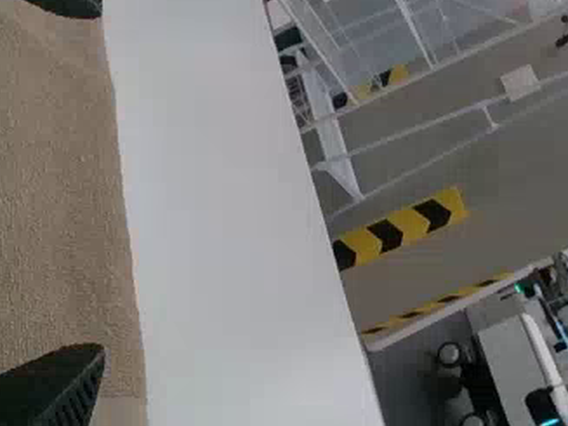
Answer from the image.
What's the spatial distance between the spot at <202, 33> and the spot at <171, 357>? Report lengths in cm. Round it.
~35 cm
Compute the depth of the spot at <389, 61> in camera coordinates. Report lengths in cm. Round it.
~272 cm
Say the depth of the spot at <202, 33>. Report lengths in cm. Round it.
~62 cm
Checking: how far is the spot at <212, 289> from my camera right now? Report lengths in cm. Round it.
~44 cm
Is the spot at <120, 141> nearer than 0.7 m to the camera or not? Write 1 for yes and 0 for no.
1
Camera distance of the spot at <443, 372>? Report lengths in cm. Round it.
~468 cm
